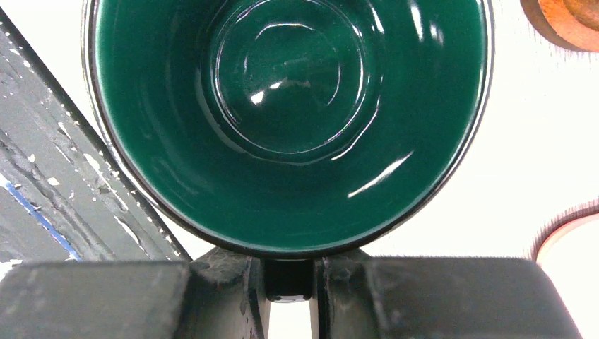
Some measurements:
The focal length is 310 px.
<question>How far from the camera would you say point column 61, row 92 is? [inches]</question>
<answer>6.4</answer>
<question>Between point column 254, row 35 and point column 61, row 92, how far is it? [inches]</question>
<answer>4.3</answer>
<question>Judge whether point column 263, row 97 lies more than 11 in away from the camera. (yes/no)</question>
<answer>no</answer>
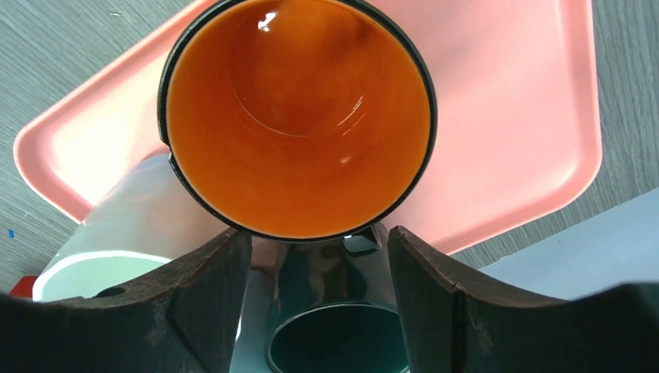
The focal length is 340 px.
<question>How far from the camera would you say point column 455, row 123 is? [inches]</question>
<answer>8.0</answer>
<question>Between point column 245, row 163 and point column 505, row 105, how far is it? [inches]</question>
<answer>6.1</answer>
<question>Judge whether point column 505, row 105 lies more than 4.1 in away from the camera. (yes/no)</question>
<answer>yes</answer>
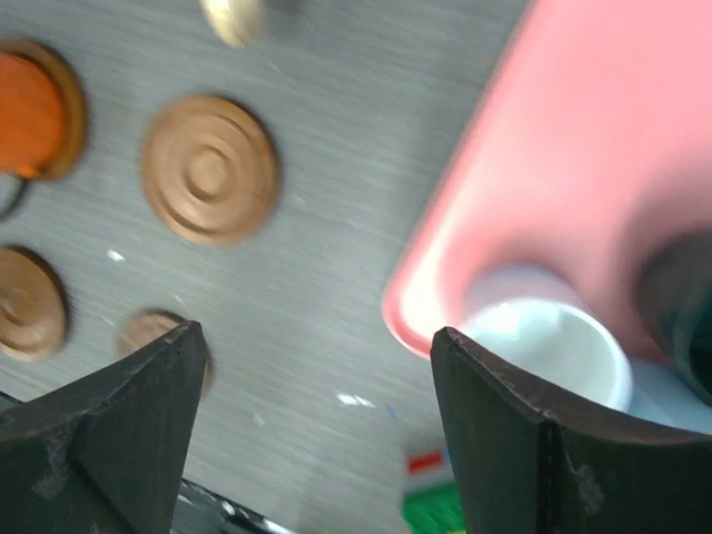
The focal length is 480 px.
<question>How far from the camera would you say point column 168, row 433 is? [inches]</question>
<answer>4.3</answer>
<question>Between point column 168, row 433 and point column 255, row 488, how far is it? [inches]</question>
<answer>14.3</answer>
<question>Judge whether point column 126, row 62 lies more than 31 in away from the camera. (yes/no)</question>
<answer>no</answer>
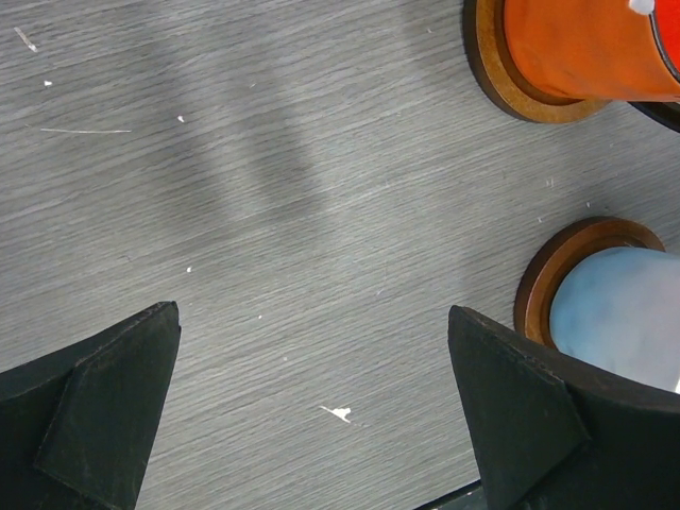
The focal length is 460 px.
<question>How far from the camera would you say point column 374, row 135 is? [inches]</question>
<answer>9.3</answer>
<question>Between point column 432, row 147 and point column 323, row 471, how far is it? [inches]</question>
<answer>8.1</answer>
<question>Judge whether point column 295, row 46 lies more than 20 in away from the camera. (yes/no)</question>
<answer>no</answer>
